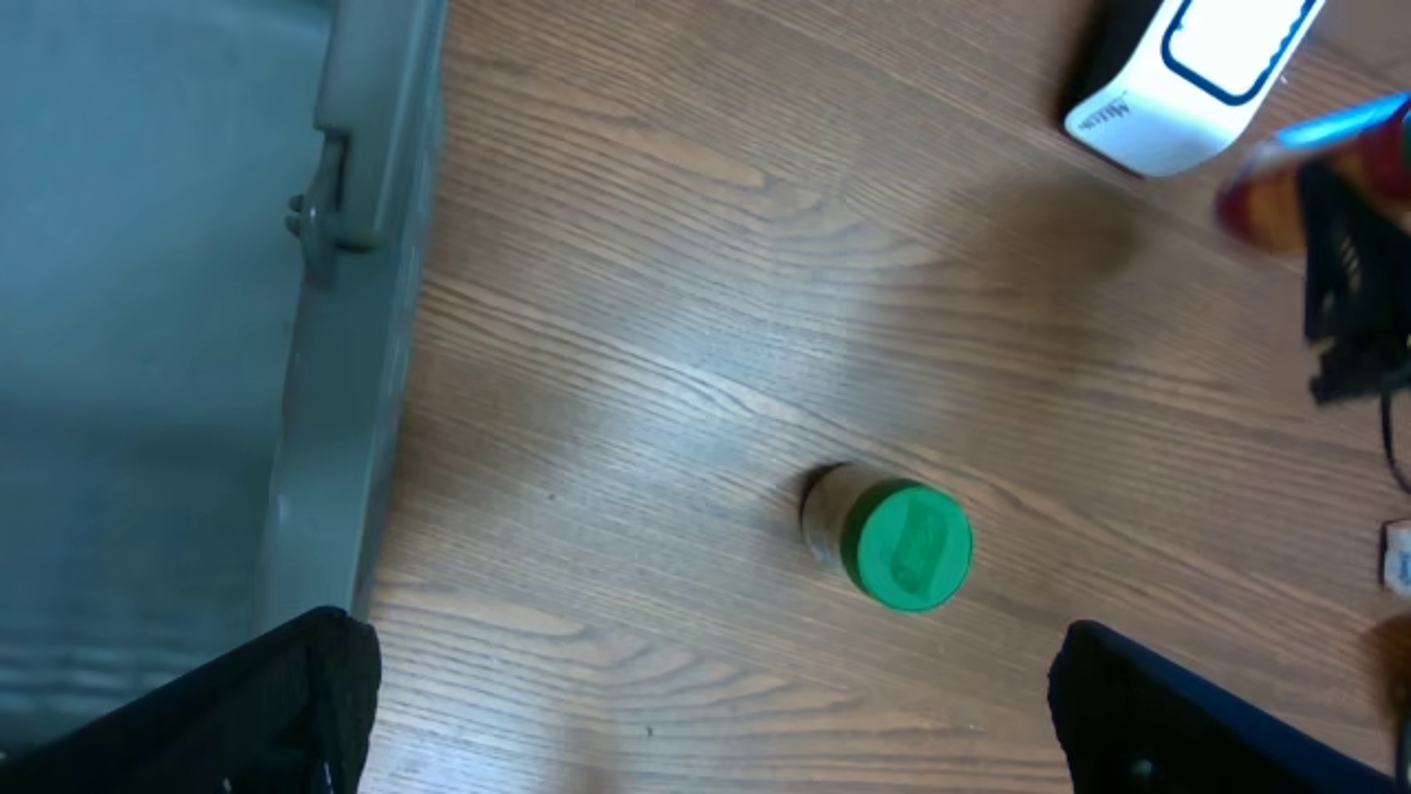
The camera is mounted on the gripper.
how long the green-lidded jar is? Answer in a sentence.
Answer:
The length of the green-lidded jar is about 99 mm.
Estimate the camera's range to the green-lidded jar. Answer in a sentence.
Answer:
The depth of the green-lidded jar is 360 mm.
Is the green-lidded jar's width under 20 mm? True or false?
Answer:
false
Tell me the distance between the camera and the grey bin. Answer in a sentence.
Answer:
The scene depth at the grey bin is 359 mm.
